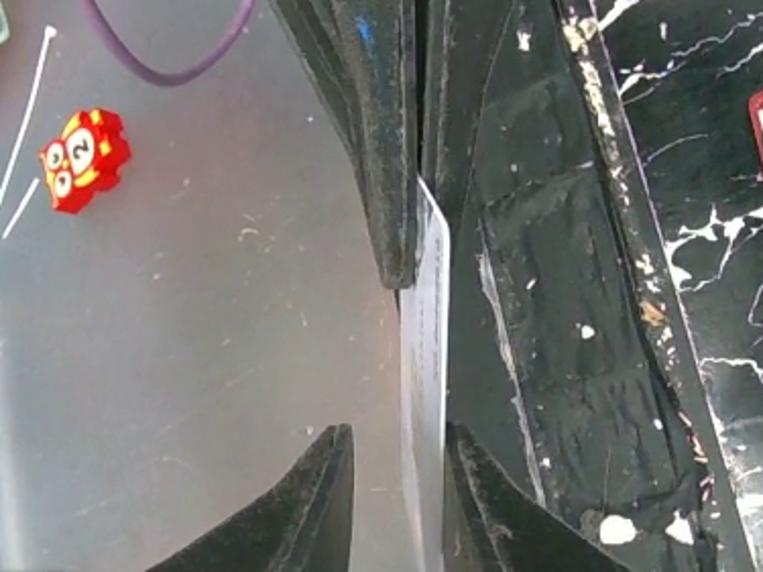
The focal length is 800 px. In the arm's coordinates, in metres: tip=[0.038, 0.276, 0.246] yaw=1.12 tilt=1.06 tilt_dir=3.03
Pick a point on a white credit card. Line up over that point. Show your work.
White credit card: pixel (424, 306)
Where the gripper would land: (677, 429)
Gap right in the image ≈ 0.005 m, ignoring height (the point only appears left of the landing spot because of the viewpoint)
Gap up in the image ≈ 0.026 m
Image right, in the arm's axes = (cos(yaw), sin(yaw)) = (cos(1.12), sin(1.12)) = (0.436, 0.900)
Image up, in the arm's axes = (-sin(yaw), cos(yaw)) = (-0.900, 0.436)
Move = gap right × image right + gap up × image up = 0.005 × (0.436, 0.900) + 0.026 × (-0.900, 0.436) = (-0.021, 0.016) m
Goal = tip + move = (0.038, 0.276) + (-0.021, 0.016) = (0.017, 0.292) m
Distance to move = √((-0.021)² + 0.016²) = 0.026 m
Lined up to begin with (within 0.02 m)? 0.026 ≥ 0.02, so no
